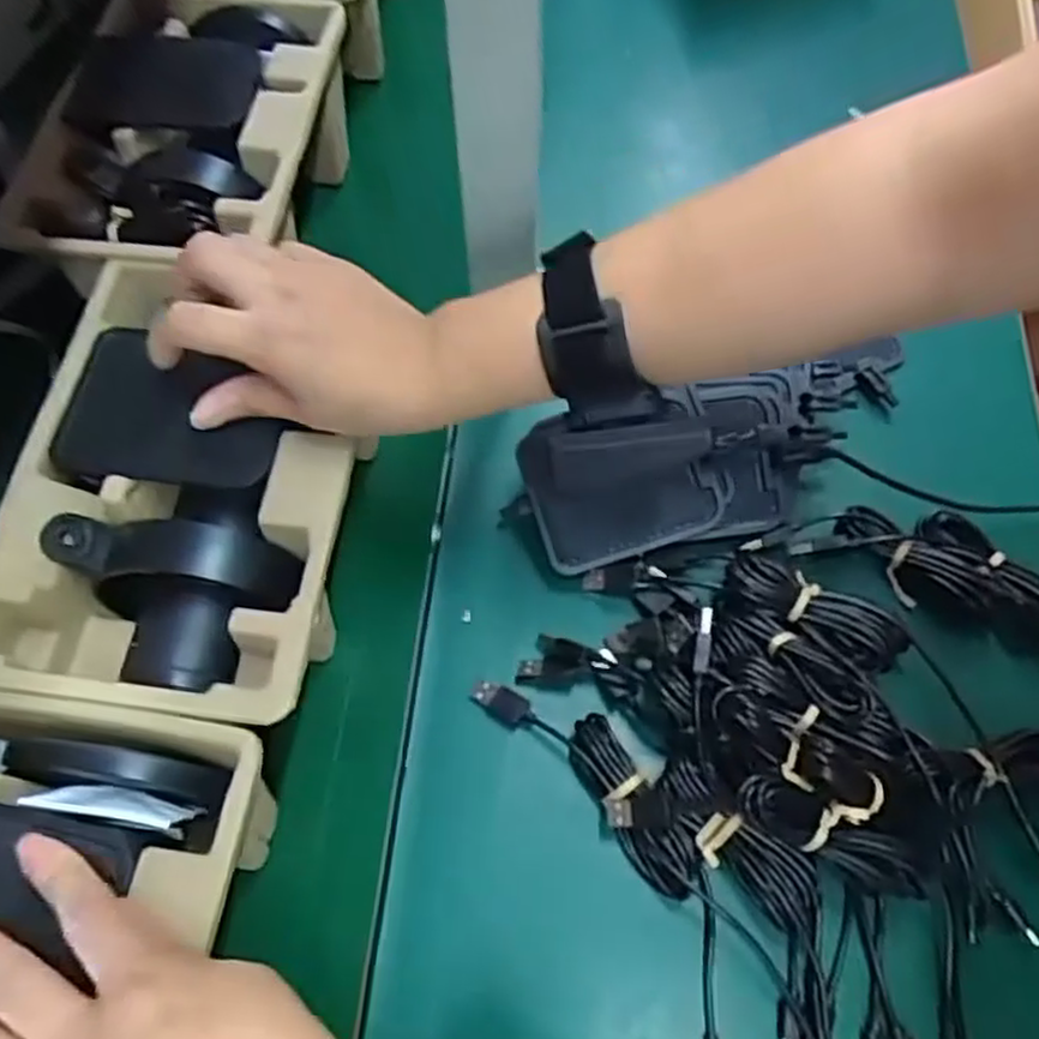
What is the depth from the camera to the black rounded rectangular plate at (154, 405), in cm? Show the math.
Edges: (58, 428), (285, 428)
True size across the view ≈ 10.6 cm
Size in pixels = 285 - 58 = 227 px
Focal length ≈ 860 px
Distance = focal length * true size / size in pixels = 860 * 10.6 / 227 = 40.2 cm
